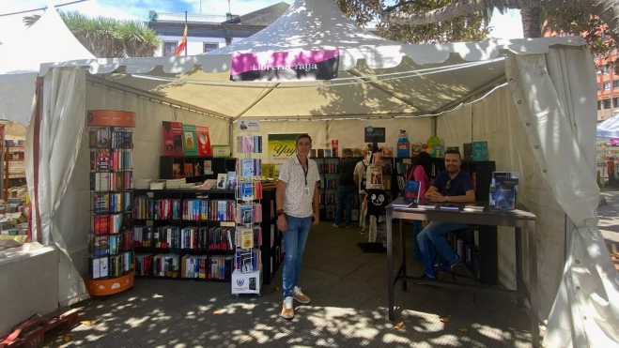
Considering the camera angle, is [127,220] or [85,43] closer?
[127,220]

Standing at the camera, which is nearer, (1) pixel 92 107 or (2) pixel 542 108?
(2) pixel 542 108

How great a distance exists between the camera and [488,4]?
202 inches

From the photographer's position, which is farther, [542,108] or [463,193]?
[463,193]

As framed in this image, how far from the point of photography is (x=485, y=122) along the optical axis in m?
4.76

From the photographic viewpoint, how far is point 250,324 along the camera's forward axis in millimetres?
3191

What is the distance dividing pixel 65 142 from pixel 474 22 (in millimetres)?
8986

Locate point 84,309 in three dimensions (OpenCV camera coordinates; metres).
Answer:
(-2.37, 1.42, 3.52)

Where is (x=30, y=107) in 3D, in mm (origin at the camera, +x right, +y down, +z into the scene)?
(-2783, -665, 3330)

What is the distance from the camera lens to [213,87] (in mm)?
5496

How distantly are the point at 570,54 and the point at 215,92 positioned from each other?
16.2ft

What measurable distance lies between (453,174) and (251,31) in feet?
70.6

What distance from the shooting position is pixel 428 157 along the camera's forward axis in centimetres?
524

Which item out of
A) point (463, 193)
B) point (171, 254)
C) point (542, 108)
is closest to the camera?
point (542, 108)

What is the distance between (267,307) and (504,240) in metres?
2.90

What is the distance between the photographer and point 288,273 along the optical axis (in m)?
3.44

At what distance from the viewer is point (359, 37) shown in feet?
14.8

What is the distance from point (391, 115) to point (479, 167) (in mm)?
4455

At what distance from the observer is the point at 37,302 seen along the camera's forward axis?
3092 mm

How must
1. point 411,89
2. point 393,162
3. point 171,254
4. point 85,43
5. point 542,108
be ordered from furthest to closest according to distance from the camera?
point 85,43, point 393,162, point 411,89, point 171,254, point 542,108

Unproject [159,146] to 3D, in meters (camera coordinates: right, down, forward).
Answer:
(-2.55, -0.46, 5.67)

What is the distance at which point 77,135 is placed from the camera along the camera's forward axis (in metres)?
3.61

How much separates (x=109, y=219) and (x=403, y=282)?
3.50 metres
